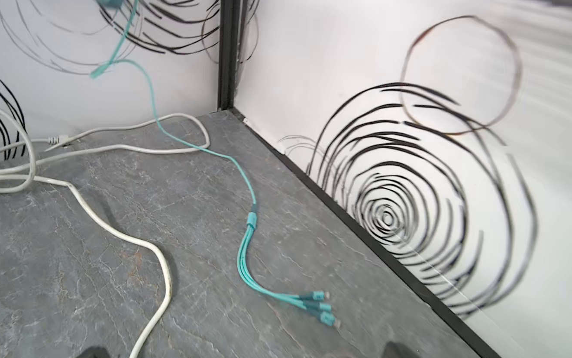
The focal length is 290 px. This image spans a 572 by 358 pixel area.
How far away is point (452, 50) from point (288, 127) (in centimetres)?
29.1

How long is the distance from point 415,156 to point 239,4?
1.386 ft

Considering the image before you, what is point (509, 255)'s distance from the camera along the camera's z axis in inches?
14.01

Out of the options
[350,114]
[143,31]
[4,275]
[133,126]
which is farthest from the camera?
[133,126]

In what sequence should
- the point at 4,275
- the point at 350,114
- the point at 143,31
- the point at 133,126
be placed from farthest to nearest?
the point at 133,126 → the point at 143,31 → the point at 350,114 → the point at 4,275

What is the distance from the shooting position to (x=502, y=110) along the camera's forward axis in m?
0.33

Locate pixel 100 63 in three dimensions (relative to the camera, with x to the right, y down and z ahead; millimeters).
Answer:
(-331, -192, 485)

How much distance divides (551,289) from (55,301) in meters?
0.52

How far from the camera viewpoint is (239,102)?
26.98 inches

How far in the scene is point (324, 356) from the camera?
30.7cm

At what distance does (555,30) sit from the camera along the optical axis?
293mm

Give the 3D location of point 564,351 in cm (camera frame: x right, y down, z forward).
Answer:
(28.3, 16.7, 33.6)

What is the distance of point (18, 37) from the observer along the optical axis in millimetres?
395

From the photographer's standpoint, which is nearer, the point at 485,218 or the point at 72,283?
the point at 72,283

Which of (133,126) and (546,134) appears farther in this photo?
(133,126)

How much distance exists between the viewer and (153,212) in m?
0.39

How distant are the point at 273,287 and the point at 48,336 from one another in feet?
0.79

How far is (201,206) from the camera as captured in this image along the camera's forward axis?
1.375 ft

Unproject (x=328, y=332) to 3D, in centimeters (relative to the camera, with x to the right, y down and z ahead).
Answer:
(4.5, 16.0, 32.8)

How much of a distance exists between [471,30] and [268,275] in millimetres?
332

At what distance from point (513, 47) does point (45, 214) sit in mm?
562

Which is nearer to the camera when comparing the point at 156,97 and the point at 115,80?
the point at 115,80

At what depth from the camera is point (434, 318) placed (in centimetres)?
37.2
